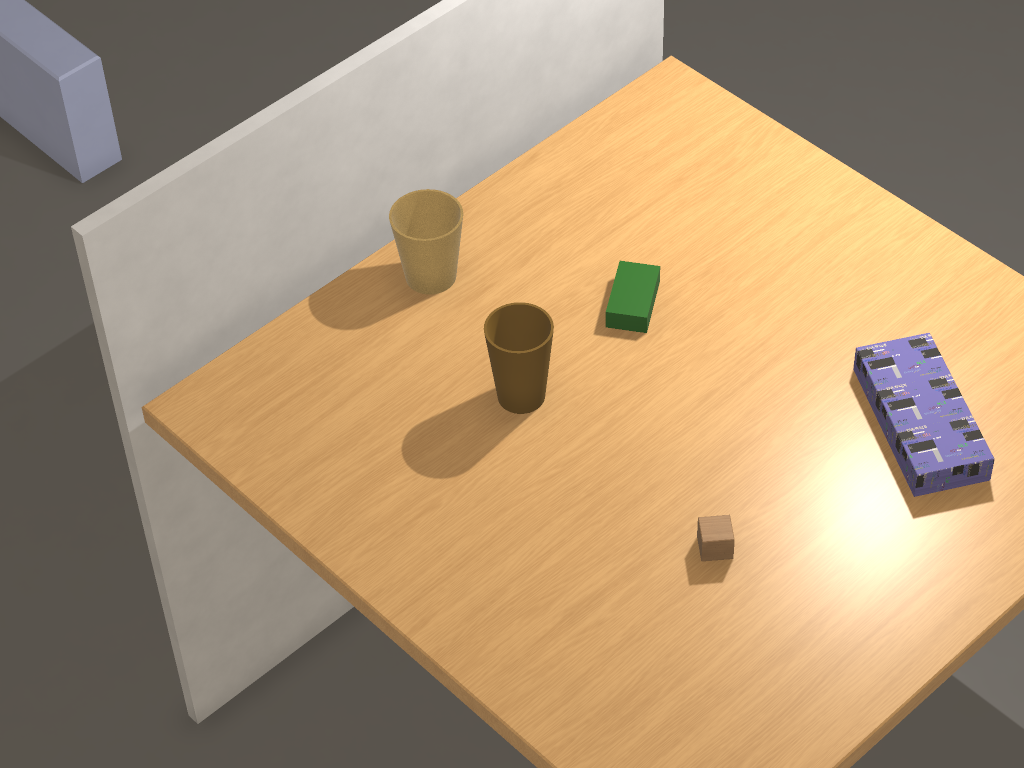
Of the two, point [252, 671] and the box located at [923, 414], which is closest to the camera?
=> box located at [923, 414]
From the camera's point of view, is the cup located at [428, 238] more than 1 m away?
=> Yes
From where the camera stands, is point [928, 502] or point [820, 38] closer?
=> point [928, 502]
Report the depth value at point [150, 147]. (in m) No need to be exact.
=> 3.8
